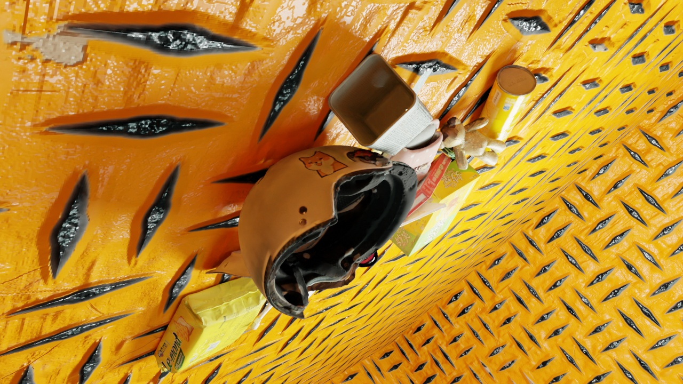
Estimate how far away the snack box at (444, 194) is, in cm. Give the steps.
Endpoints: (471, 166), (404, 253)
Physical size ≈ 25.4 cm
Apparent size = sqrt((471 - 404)^2 + (253 - 166)^2) = 110 px
Focal length ≈ 490 px
Distance = focal length * physical size / apparent size = 490 * 25.4 / 110 = 113.1 cm
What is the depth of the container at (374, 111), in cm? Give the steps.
Endpoints: (347, 76), (409, 143)
Physical size ≈ 11.9 cm
Apparent size = sqrt((409 - 347)^2 + (143 - 76)^2) = 91 px
Distance = focal length * physical size / apparent size = 490 * 11.9 / 91 = 64.1 cm
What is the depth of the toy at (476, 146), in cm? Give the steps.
Endpoints: (440, 145), (505, 145)
Physical size ≈ 12.2 cm
Apparent size = 505 - 440 = 65 px
Distance = focal length * physical size / apparent size = 490 * 12.2 / 65 = 92.0 cm
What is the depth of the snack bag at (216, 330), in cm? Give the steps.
Endpoints: (155, 356), (261, 294)
Physical size ≈ 23.4 cm
Apparent size = sqrt((261 - 155)^2 + (356 - 294)^2) = 123 px
Distance = focal length * physical size / apparent size = 490 * 23.4 / 123 = 93.2 cm
